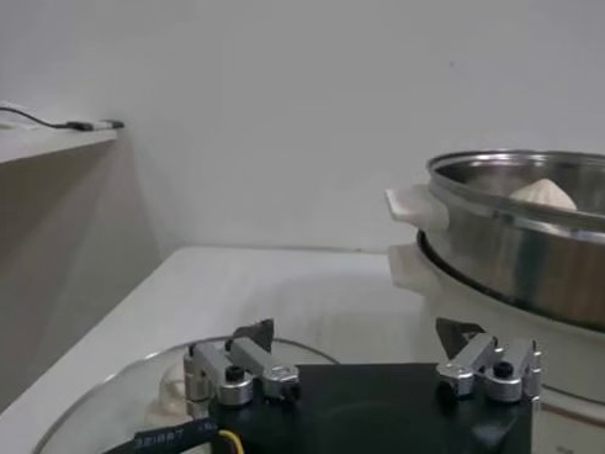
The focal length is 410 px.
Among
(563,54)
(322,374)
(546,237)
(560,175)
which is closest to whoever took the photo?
(322,374)

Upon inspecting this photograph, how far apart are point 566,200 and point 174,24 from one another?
604 millimetres

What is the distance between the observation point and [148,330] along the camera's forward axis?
0.510 m

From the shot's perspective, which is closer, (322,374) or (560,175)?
(322,374)

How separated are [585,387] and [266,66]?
0.590 m

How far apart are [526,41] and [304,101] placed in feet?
1.153

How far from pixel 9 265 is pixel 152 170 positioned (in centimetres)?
36.5

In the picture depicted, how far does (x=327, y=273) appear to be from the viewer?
651 mm

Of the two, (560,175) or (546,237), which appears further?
(560,175)

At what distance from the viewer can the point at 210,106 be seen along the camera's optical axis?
2.238 feet

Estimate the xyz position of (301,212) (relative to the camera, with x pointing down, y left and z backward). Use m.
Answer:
(-0.025, 0.001, -0.724)

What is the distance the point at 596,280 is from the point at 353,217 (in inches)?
19.64

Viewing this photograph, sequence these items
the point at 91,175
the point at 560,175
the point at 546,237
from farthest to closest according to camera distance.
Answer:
the point at 91,175
the point at 560,175
the point at 546,237

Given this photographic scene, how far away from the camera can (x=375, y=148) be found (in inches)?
26.39

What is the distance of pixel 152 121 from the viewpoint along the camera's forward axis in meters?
0.702

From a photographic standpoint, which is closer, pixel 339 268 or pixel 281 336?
pixel 281 336

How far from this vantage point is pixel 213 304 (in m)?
0.565

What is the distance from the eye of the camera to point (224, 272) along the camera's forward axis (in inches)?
25.99

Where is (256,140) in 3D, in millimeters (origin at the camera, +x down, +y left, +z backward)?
(-146, 75, -691)

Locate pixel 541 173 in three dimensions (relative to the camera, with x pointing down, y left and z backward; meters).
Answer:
(-0.061, -0.271, -0.436)

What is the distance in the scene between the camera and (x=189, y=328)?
51.1 centimetres

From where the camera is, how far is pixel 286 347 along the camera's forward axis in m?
0.462

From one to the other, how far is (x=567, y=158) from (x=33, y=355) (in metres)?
1.045
